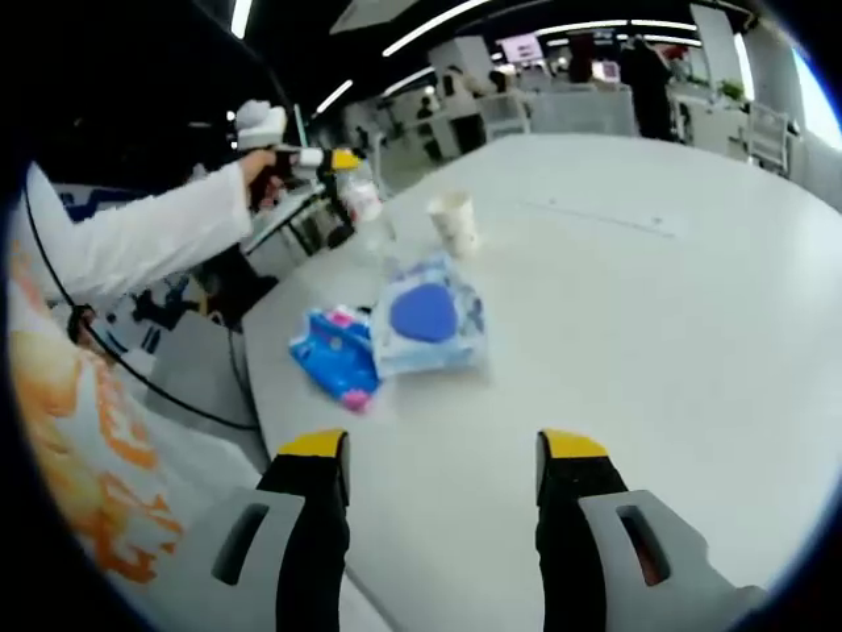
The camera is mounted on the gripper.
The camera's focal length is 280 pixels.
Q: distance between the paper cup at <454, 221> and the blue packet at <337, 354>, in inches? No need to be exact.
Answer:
Somewhere around 9 in.
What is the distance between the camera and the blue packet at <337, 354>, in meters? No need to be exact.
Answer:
I'd estimate 0.30 m.
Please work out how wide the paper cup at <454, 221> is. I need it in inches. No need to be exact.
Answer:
The paper cup at <454, 221>: about 2 in.
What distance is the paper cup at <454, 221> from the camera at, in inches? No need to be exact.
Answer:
15 in or so.
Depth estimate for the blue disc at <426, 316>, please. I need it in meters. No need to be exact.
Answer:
About 0.32 m from the camera.
